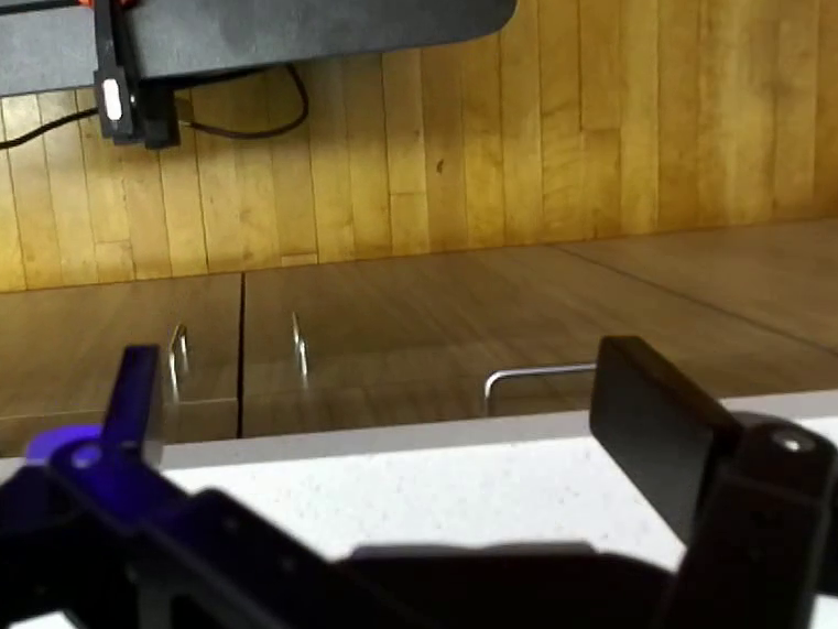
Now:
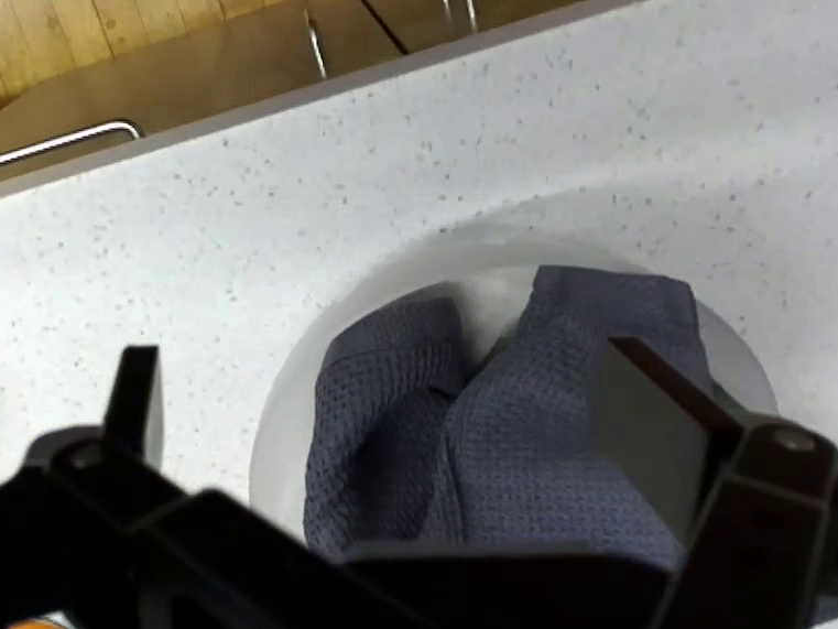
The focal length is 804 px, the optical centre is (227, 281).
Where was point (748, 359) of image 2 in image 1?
out of view
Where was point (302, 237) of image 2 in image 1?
hidden
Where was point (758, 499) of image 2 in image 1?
on the gripper
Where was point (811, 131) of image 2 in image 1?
hidden
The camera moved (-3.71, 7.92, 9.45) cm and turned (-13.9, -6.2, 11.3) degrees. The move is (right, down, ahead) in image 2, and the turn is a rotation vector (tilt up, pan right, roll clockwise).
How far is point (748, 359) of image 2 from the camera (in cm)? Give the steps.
Same point in image 1: out of view, so can't triangulate
Estimated depth ≈ 28.1 cm
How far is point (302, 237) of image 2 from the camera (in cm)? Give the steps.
Same point in image 1: hidden, so can't triangulate
Estimated depth ≈ 36.7 cm
